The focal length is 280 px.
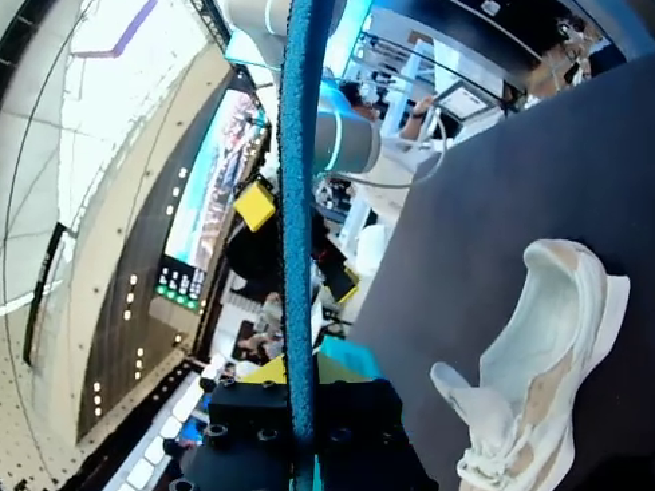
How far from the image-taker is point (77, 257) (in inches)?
150.01

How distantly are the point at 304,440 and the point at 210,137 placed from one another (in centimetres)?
705.4

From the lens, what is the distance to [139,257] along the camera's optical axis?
545.0 centimetres

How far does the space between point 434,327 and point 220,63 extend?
701.6cm

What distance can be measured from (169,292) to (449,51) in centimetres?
747.3

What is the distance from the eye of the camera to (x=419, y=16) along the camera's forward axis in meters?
1.296

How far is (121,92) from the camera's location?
3.507 m

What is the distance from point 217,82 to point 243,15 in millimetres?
6828

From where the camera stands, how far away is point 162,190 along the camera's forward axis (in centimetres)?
548.2

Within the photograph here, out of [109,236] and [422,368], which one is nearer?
[422,368]

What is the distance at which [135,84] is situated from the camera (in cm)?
370.0

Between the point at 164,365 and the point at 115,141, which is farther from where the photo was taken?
the point at 164,365

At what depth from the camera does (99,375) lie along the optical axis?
454.7cm

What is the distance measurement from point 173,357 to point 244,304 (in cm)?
264.1

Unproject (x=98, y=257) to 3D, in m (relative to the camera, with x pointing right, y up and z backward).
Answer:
(-4.621, -0.252, -4.373)

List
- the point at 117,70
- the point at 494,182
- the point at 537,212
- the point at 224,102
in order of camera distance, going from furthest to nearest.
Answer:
the point at 224,102 > the point at 117,70 > the point at 494,182 > the point at 537,212

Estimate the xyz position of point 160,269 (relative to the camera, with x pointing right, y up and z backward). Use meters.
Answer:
(-4.265, -0.626, -6.338)

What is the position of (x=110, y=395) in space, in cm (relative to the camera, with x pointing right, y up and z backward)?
(-545.2, -389.8, -488.9)

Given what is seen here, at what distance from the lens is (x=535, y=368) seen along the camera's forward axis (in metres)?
0.159

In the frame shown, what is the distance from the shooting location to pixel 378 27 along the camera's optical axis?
232.6 centimetres

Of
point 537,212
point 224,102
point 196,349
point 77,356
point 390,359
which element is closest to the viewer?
point 537,212

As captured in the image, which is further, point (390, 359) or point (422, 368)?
point (390, 359)

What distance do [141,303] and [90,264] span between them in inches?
78.61
